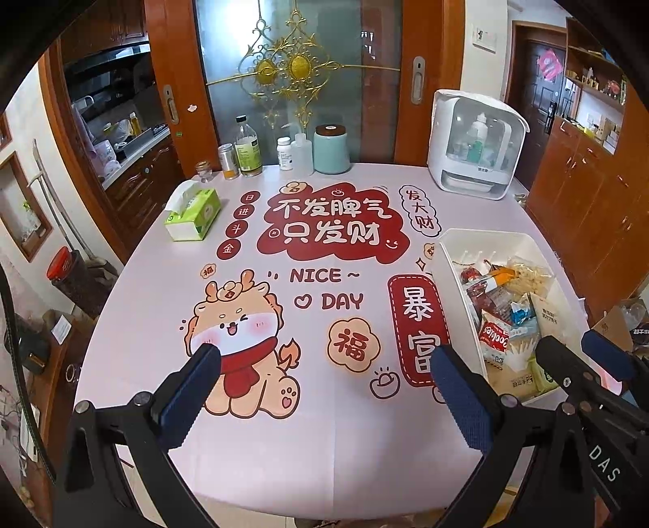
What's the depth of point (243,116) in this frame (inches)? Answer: 23.2 inches.
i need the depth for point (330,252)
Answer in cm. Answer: 49.3 centimeters.
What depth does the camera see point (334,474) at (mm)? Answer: 244 millimeters.
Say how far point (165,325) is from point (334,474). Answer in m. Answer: 0.380 meters.
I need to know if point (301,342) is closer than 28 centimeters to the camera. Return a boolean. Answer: False
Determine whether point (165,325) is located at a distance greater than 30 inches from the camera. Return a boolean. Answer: False
